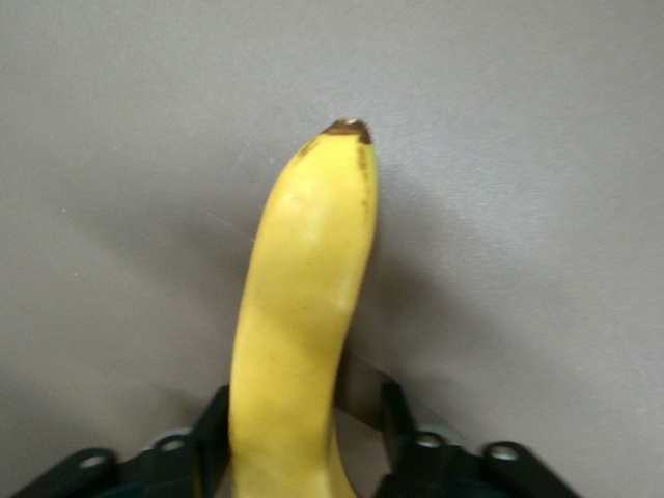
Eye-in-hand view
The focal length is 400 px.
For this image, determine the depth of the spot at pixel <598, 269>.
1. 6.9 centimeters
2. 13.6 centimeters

2

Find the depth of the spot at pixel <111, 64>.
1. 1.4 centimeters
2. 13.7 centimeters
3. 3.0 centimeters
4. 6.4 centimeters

2

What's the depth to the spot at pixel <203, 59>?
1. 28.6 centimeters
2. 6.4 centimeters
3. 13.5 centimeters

3

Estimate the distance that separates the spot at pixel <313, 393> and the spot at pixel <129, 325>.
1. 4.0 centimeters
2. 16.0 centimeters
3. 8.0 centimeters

3

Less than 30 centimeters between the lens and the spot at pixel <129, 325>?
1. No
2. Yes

2

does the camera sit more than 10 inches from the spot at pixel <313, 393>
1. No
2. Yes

1

